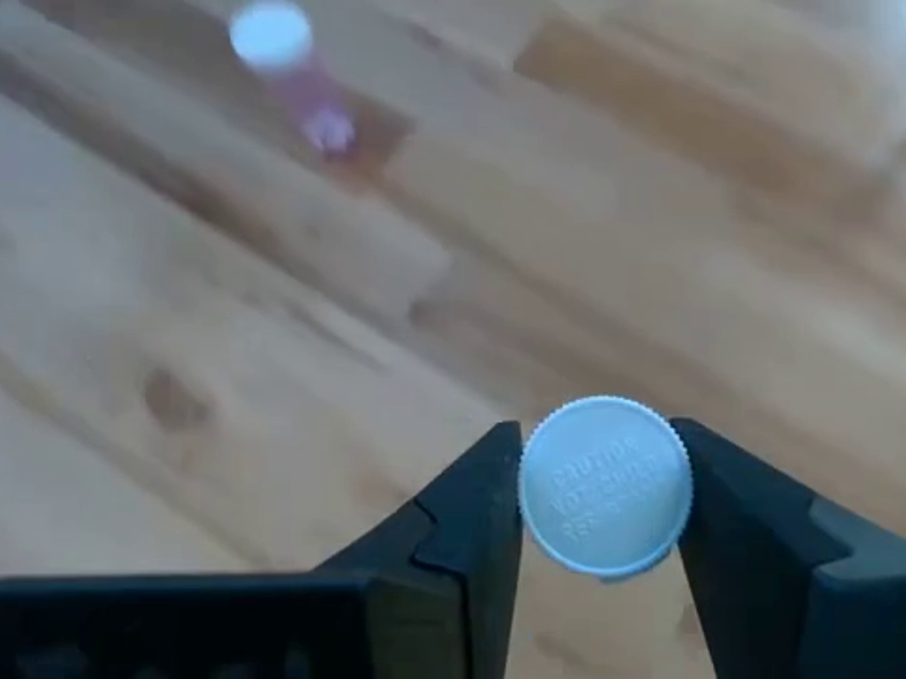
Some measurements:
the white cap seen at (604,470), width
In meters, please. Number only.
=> 0.026
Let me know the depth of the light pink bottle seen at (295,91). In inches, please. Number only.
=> 9.0
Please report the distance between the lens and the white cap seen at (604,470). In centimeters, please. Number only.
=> 9.3
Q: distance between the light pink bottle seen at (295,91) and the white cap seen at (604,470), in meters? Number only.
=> 0.205
